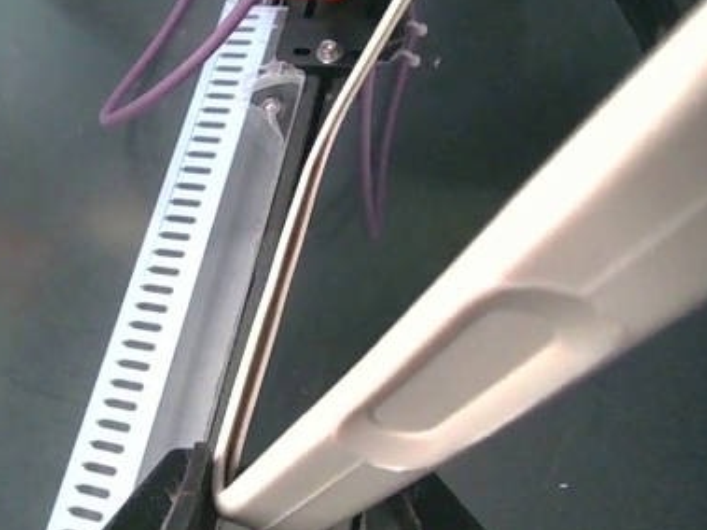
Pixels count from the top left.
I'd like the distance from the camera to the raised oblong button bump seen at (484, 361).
Around 5.6 cm.

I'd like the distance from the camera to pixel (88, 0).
Around 50.7 cm.

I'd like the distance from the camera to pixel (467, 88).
Around 43.1 cm.

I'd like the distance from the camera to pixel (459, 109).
Around 42.6 cm.

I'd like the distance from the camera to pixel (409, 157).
Around 41.7 cm.

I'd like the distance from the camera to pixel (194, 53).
Around 43.2 cm.

